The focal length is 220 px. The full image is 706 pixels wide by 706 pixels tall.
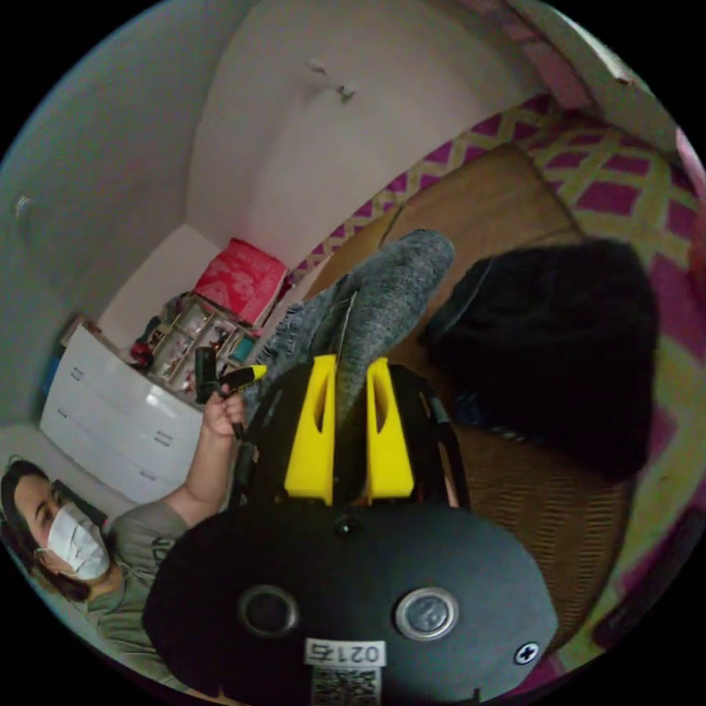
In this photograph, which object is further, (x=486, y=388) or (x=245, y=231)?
(x=245, y=231)

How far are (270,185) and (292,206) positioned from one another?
0.407 m

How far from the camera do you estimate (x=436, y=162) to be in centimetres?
144.3

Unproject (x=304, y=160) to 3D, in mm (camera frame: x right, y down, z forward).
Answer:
(-520, -2086, 1850)

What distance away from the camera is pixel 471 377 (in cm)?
38.2

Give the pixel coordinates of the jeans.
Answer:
[384, 287]

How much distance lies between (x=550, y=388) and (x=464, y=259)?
66.0cm

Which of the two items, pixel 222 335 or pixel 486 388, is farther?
pixel 222 335

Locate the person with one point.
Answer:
[75,546]

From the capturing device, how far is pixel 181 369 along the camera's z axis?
321.2 centimetres

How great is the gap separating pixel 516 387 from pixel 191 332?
170.68 inches

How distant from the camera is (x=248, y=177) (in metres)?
2.169

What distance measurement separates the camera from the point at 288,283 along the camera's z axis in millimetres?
3717

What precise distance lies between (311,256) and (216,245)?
7.254 feet

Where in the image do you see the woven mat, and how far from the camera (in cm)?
[479,208], 85.3 cm

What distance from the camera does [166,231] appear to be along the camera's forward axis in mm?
2921

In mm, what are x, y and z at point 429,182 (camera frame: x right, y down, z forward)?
(712, -1564, 1631)

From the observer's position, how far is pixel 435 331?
49.6cm

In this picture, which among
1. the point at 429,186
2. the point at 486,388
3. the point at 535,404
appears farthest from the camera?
the point at 429,186

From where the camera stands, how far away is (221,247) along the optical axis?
3.581m
